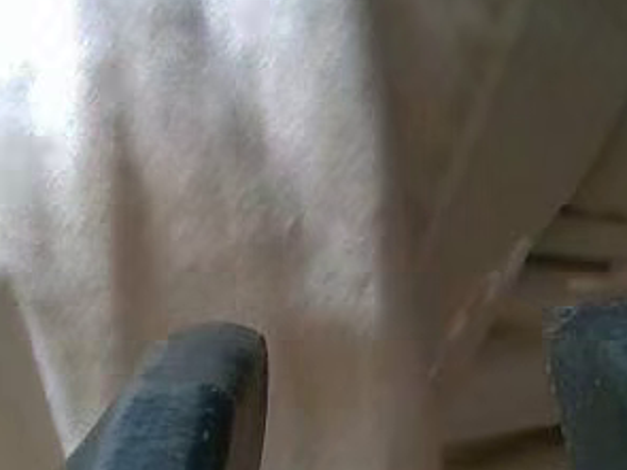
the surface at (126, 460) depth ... 6 centimeters
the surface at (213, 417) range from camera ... 7 centimeters
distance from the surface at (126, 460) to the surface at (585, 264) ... 17 centimeters
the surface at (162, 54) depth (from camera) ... 12 centimeters
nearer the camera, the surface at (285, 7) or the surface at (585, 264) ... the surface at (285, 7)
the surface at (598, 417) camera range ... 8 centimeters
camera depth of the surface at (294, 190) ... 12 centimeters
